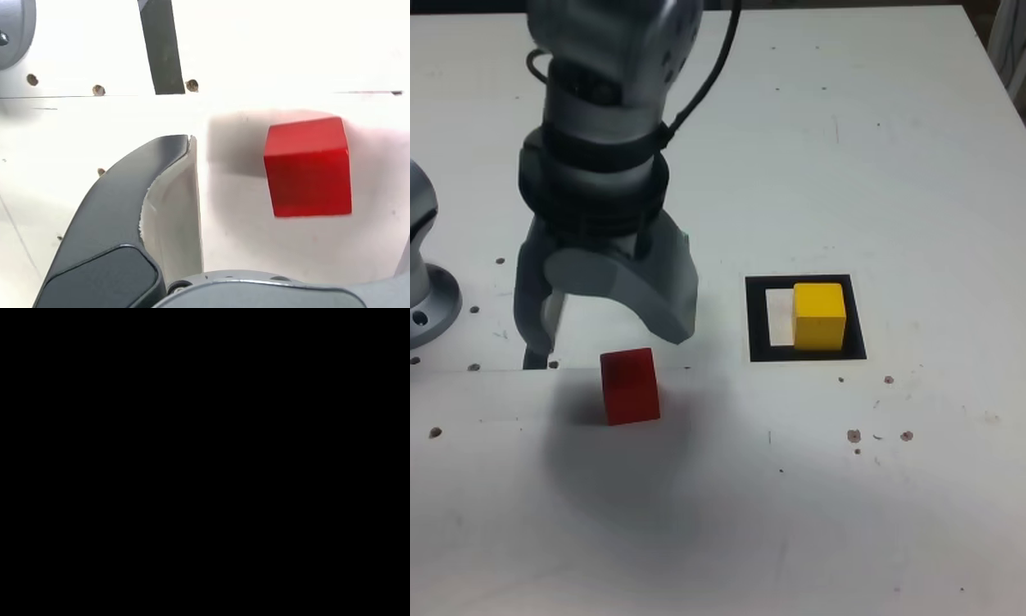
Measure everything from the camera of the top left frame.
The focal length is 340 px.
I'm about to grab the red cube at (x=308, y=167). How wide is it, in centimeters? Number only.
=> 4.0
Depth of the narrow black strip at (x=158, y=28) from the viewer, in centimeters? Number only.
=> 19.0
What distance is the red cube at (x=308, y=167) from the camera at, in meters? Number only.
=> 0.167
